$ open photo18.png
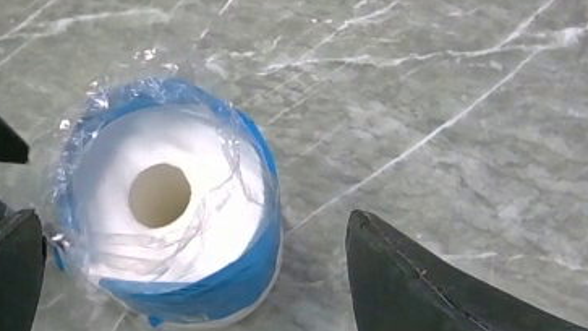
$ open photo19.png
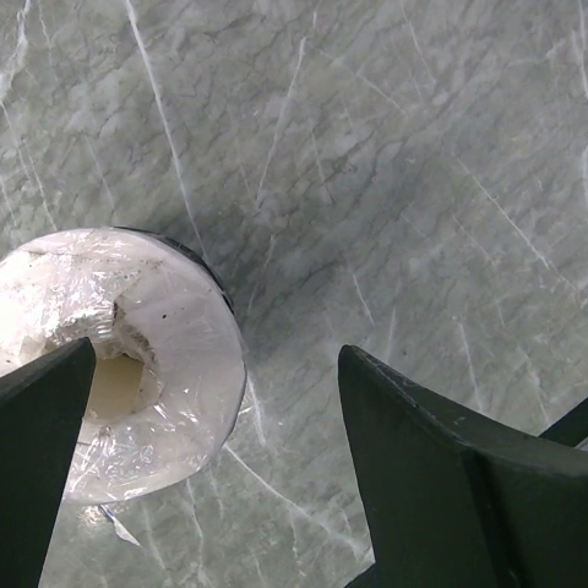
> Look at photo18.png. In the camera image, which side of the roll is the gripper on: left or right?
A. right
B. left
A. right
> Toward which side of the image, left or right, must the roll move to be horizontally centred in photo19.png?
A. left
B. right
B. right
